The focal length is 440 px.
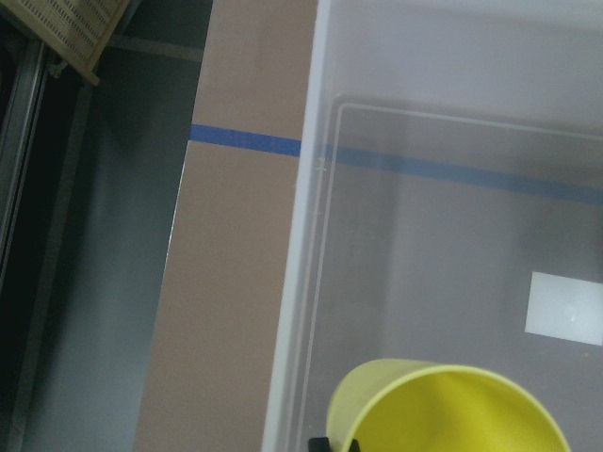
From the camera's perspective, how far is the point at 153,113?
43.40 inches

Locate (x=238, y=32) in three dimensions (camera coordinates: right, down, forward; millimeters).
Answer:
(-37, -117, 260)

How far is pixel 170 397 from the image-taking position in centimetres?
24.4

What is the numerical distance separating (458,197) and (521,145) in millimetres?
49

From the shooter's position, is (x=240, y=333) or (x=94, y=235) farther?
(x=94, y=235)

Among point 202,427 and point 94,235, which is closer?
point 202,427

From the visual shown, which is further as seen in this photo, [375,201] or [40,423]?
[40,423]

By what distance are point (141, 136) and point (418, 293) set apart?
100.5 centimetres

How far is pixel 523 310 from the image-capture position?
24.8 cm

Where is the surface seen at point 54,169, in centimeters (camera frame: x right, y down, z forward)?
(-61.7, -14.6, 108.9)

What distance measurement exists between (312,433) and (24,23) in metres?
0.954

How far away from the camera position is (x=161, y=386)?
0.244 metres

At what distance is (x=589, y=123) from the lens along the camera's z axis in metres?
0.254

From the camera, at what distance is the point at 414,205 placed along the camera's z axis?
0.253 metres

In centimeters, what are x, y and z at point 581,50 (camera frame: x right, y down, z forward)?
(12.0, -7.7, 18.7)

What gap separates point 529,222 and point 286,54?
172 mm

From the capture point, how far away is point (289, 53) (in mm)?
260

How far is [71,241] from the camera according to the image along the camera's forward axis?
3.524 ft

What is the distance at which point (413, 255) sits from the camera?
0.822 feet

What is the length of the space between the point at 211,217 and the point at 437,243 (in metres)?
0.130

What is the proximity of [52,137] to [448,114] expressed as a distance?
1.110m
